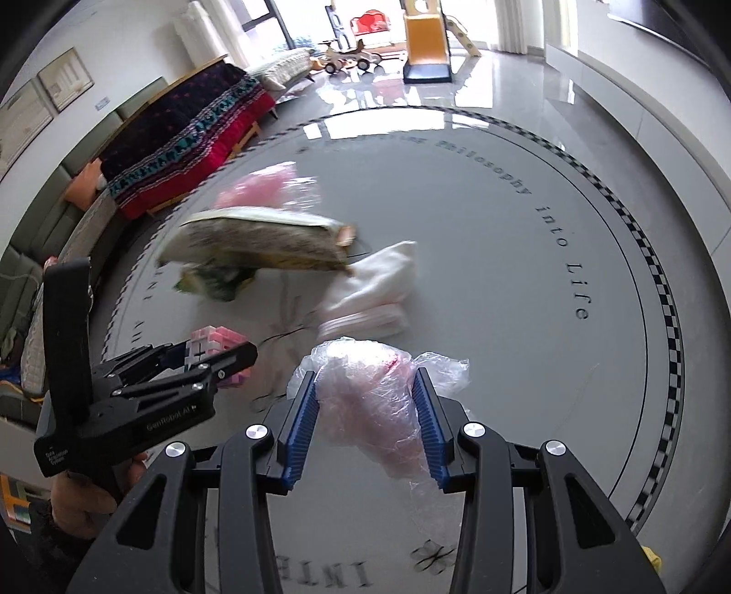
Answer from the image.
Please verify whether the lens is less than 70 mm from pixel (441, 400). no
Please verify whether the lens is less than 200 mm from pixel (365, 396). yes
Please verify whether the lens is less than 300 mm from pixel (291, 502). yes
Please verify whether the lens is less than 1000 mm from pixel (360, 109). yes
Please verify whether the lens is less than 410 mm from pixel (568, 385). yes
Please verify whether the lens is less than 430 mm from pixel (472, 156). yes
